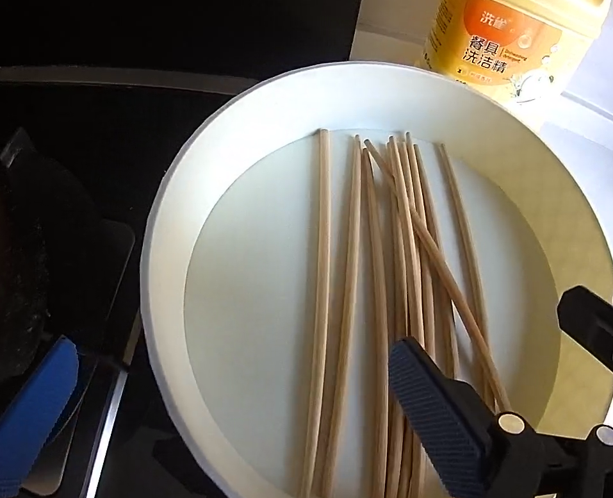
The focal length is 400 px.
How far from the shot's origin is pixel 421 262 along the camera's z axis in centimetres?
24.1

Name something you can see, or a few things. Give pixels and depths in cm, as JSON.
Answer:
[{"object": "white round plate", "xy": [170, 211], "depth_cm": 18.2}, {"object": "black stove", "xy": [119, 122], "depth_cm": 29.2}]

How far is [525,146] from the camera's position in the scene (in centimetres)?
24.9

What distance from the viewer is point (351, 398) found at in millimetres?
200

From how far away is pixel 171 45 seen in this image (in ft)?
0.94

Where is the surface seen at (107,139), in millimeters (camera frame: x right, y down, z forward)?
(-160, -90, 282)

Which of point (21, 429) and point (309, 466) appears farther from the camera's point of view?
point (309, 466)

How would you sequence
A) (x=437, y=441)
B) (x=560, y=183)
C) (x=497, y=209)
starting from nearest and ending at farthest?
(x=437, y=441) → (x=560, y=183) → (x=497, y=209)

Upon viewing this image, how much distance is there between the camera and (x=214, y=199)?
0.23 meters

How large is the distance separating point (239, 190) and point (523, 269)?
209 millimetres

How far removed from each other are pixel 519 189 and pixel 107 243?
30.0cm

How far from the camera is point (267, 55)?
0.29m

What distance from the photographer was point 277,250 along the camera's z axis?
0.761 feet

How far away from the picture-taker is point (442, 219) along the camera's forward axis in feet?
0.85

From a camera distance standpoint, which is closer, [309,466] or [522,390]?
[309,466]

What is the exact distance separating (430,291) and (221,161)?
14.7cm

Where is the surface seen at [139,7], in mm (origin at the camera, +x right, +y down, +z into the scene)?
(-126, -194, 250)

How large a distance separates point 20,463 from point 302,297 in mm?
173
